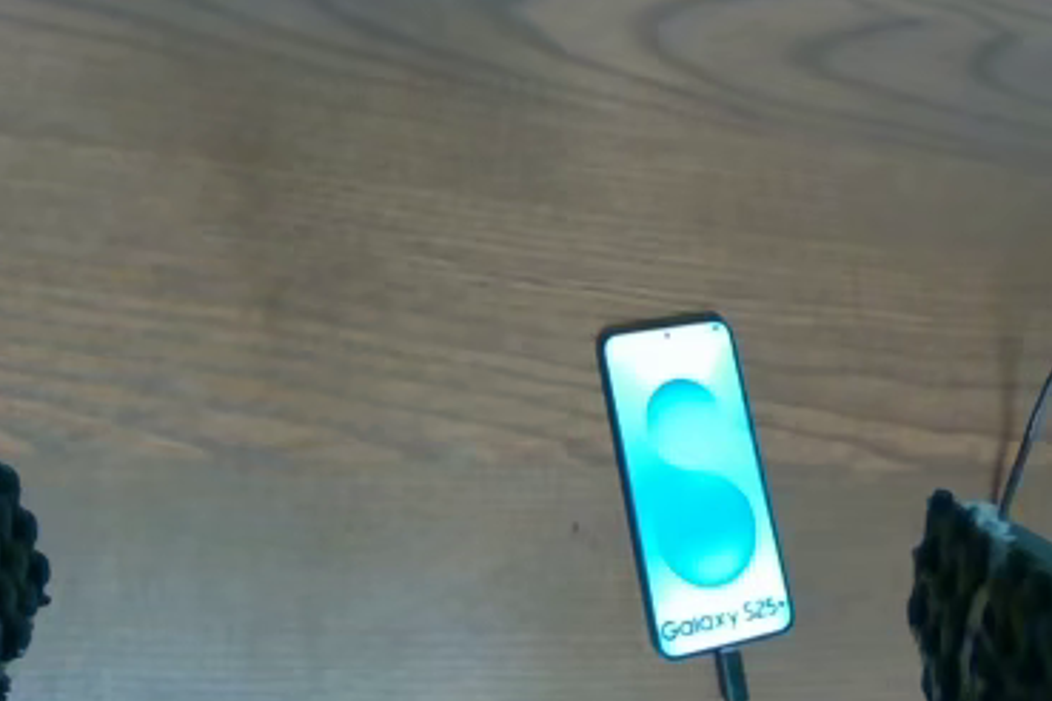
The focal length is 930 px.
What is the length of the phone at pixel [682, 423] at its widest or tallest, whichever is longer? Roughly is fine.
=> 16 cm
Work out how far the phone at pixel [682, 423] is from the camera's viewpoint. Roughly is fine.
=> 47 cm
